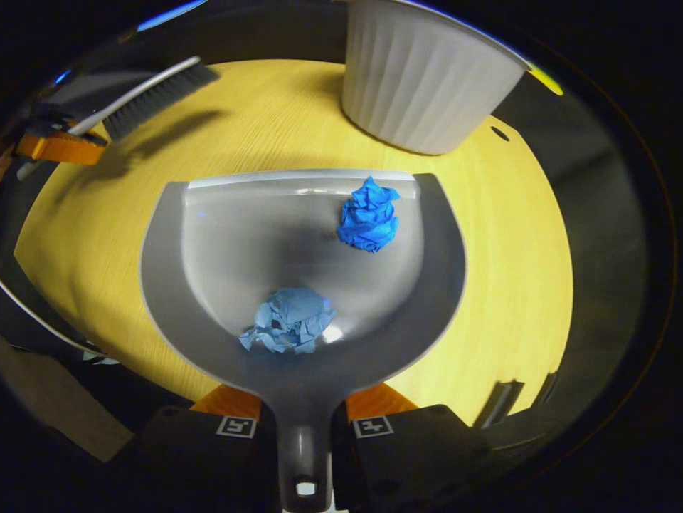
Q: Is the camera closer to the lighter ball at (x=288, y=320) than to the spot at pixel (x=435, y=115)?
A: yes
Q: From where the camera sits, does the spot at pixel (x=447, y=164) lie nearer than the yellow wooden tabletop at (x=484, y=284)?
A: no
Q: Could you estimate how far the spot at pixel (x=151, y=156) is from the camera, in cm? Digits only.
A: 17.4
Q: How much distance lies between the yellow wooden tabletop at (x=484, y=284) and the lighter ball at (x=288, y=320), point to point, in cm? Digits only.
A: 17.7
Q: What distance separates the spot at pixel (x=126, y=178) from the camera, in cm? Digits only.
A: 16.0
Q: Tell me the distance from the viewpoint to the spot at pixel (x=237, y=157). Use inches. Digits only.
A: 7.3
